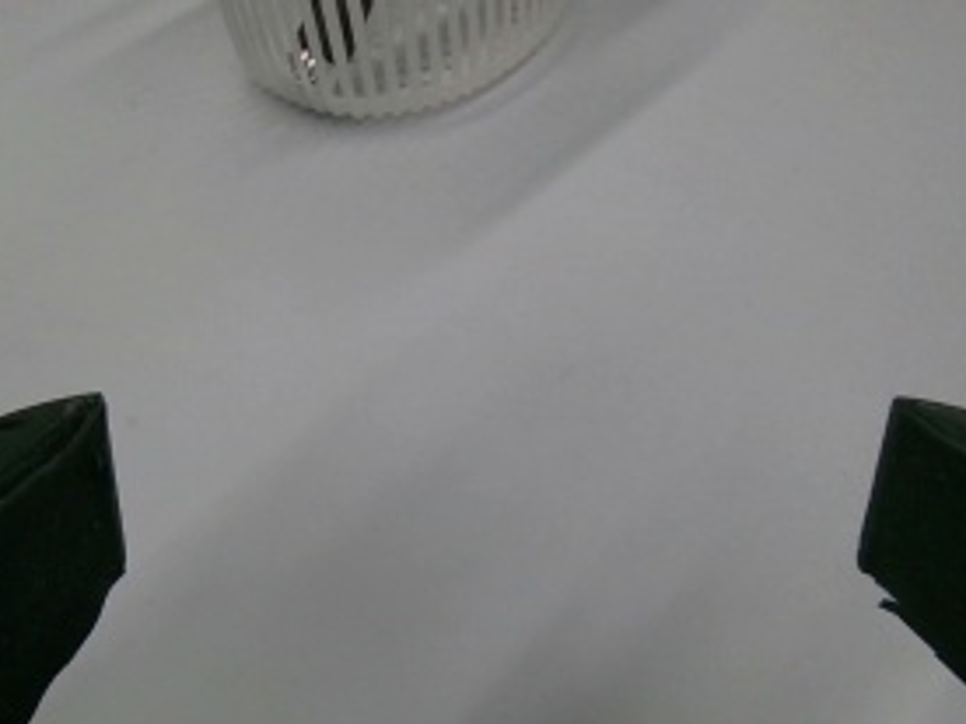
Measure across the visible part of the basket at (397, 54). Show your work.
True span ≈ 9.8 cm
Opposite edges: (239, 59), (530, 59)
Span in the image = 530 − 239 = 291 px
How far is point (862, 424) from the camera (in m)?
0.179
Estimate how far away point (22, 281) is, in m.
0.223
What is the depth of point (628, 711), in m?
0.149
